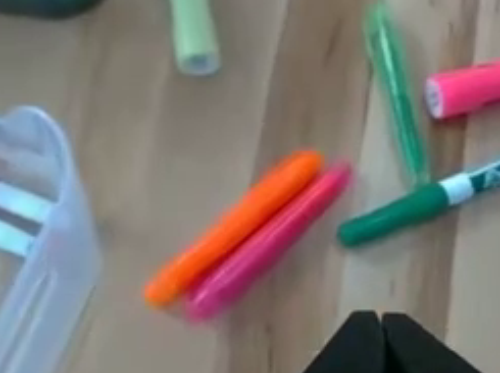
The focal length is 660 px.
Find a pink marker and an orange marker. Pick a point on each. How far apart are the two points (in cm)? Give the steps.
Pink marker: at (254, 257), depth ~ 25.7 cm
Orange marker: at (294, 170), depth ~ 26.9 cm
Offset in the image plane ~ 3.8 cm
Depth offset = 26.9 - 25.7 = 1.2 cm
Distance = sqrt(offset in the image plane**2 + depth offset**2) = sqrt(3.8**2 + 1.2**2) = 4.0 cm
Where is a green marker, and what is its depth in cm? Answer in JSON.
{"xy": [439, 196], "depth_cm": 26.9}
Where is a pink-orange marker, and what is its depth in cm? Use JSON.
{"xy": [472, 88], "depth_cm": 27.9}
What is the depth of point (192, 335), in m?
0.254
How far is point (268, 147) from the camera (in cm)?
28.0
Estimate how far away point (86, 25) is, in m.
0.288
